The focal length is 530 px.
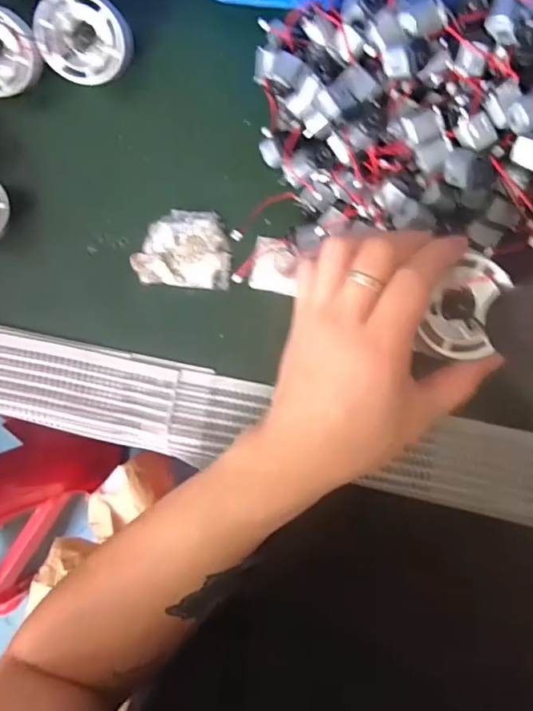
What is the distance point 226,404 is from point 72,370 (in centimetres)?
11.1

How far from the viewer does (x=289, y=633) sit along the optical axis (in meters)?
0.560

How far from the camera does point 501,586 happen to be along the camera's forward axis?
53.5cm

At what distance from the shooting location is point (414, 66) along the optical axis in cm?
26.4

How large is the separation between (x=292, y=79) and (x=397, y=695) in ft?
1.825

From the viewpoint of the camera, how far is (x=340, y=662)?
0.556m

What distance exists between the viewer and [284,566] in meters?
0.570

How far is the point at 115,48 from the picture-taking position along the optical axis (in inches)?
13.14

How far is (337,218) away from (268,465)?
164mm

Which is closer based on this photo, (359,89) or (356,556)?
(359,89)

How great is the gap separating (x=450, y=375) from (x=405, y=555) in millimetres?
361

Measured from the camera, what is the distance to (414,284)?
246mm

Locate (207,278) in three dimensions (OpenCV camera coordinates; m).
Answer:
(-0.040, -0.056, 0.368)

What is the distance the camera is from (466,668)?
535 mm

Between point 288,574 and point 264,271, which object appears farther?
point 288,574

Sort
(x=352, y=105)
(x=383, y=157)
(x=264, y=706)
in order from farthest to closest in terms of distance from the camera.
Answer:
(x=264, y=706), (x=383, y=157), (x=352, y=105)

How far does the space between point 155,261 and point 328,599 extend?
0.398 meters

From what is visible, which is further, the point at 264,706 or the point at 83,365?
the point at 264,706

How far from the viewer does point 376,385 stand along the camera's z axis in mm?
247

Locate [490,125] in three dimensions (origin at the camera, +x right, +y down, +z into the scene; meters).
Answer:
(0.123, -0.127, 0.274)

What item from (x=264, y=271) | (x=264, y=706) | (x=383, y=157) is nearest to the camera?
(x=383, y=157)

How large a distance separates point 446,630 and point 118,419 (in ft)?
1.295

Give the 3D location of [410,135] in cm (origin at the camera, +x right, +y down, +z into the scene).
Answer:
(8.4, -12.8, 29.1)
